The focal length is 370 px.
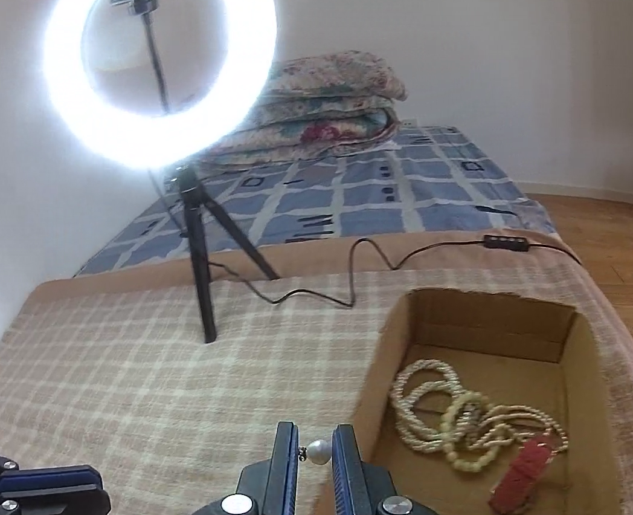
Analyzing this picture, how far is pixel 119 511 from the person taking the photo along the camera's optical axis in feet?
0.73

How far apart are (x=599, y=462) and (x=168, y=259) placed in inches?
27.12

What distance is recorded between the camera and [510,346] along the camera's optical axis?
0.30m

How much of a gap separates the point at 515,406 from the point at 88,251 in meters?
0.93

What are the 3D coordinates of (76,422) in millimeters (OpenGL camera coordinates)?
(-268, -168, -318)

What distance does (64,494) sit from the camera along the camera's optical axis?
0.10 m

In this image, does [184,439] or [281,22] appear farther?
[281,22]

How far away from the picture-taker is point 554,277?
400mm

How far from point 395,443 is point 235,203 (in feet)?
2.32

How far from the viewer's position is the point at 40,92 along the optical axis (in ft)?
2.09

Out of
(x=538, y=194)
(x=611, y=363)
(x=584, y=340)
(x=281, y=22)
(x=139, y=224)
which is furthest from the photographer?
(x=538, y=194)

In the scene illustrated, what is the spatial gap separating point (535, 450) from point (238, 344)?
0.31 m

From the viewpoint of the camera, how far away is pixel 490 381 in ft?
0.93

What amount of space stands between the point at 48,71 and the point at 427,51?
1.40 m

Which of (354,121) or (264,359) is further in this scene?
(354,121)

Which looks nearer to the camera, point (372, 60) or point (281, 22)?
point (372, 60)

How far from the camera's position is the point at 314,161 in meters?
1.09

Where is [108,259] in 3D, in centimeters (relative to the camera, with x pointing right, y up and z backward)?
(-46.7, 1.4, -75.1)

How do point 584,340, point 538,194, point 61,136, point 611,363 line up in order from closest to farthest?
point 584,340 < point 611,363 < point 61,136 < point 538,194

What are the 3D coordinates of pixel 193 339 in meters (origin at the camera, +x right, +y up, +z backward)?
(-0.146, -0.093, -0.416)

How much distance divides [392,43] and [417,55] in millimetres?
109

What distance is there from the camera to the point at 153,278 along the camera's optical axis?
57.1 centimetres

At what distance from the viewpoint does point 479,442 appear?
231 millimetres
